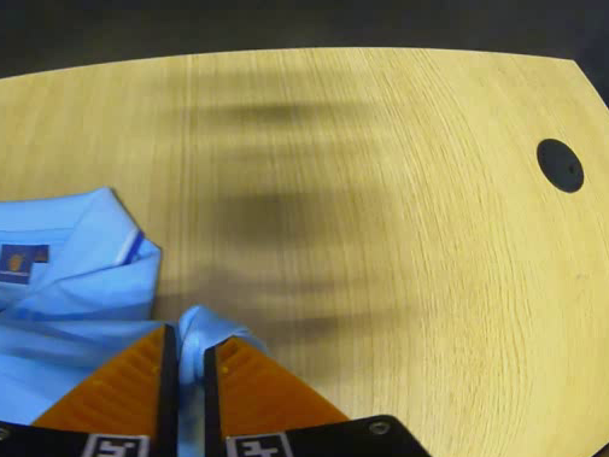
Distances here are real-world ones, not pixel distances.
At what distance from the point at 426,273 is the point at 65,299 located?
0.221m

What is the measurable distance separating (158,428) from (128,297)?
0.141 meters

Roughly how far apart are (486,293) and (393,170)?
0.117 metres

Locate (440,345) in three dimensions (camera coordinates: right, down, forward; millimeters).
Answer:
(87, 82, 218)

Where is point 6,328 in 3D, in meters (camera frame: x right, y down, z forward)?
(-0.150, 0.071, 0.157)

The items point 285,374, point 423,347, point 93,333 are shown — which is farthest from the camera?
point 423,347

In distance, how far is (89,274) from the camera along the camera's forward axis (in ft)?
0.673

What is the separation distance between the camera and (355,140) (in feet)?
0.913

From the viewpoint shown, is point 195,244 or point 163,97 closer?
point 195,244

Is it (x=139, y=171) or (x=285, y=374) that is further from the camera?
(x=139, y=171)

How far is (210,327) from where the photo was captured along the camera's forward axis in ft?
0.465

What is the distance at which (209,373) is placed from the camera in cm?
11.5

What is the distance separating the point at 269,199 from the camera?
0.251 metres

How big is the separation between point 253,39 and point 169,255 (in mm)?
212

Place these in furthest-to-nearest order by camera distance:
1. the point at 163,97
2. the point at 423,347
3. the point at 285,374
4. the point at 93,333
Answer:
the point at 163,97
the point at 423,347
the point at 93,333
the point at 285,374

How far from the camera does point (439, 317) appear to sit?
226mm

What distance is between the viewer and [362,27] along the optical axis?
0.288 m

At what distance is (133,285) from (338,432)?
16.8 centimetres

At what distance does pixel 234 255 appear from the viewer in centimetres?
23.3

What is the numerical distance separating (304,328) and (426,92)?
0.236 meters

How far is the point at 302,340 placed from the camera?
0.214 meters

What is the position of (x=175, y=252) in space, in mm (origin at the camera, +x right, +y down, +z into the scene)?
(-78, 18, 229)
